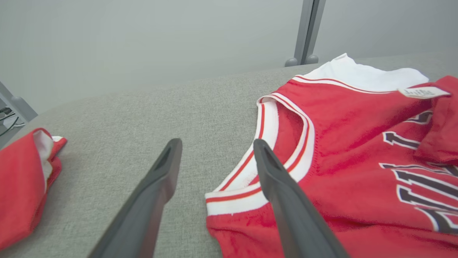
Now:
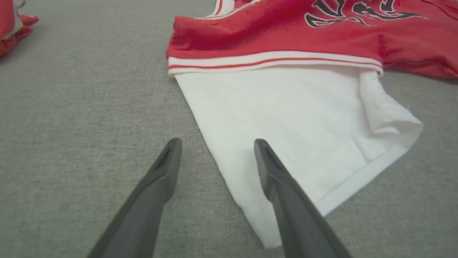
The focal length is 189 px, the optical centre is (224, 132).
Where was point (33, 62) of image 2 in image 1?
[73, 243]
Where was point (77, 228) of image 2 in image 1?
out of view
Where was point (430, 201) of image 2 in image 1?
out of view
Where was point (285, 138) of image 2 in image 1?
out of view
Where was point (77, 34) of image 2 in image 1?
[116, 184]
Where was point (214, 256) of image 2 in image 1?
out of view
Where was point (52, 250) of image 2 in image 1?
out of view
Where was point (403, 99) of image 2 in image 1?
out of view
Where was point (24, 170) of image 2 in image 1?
out of view
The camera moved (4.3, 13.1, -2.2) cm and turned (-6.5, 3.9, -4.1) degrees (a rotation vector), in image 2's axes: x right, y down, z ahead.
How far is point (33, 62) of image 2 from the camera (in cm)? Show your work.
In image 1: (73, 243)
Lens distortion: too large to triangulate
Depth by eye ≈ 17.1 cm
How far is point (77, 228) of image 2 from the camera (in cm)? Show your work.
In image 1: out of view, so can't triangulate
Depth by eye ≈ 9.3 cm
